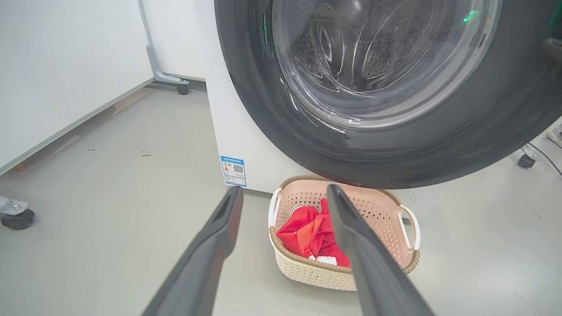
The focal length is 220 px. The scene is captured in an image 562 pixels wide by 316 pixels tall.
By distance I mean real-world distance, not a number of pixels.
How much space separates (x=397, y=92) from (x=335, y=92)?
0.116m

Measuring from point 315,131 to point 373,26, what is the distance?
21.4 cm

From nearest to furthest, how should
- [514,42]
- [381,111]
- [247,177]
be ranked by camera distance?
[514,42] < [381,111] < [247,177]

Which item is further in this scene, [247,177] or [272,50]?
[247,177]

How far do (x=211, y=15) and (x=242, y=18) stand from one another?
6.7 cm

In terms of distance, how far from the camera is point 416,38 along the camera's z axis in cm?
35.9

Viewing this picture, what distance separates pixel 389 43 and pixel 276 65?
0.210 metres

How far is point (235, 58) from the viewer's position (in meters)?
0.400

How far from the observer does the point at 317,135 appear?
46.2 centimetres

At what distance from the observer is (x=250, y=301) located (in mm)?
428

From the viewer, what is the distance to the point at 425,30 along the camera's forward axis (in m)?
0.347

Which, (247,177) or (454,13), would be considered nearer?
(454,13)

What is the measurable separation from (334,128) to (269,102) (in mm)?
146

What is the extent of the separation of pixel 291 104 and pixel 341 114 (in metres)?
0.108

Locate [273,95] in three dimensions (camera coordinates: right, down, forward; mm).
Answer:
(-16, -148, 440)

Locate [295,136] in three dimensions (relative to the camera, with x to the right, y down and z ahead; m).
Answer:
(0.031, -0.068, 0.469)

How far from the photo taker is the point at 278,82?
1.409 feet

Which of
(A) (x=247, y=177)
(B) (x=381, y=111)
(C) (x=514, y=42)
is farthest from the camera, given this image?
(A) (x=247, y=177)

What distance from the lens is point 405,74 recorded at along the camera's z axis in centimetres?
39.1

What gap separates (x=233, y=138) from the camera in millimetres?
547

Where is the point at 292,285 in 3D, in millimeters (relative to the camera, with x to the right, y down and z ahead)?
(23, 260, 469)

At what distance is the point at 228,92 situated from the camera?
1.542ft

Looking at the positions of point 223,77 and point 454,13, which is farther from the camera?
point 223,77
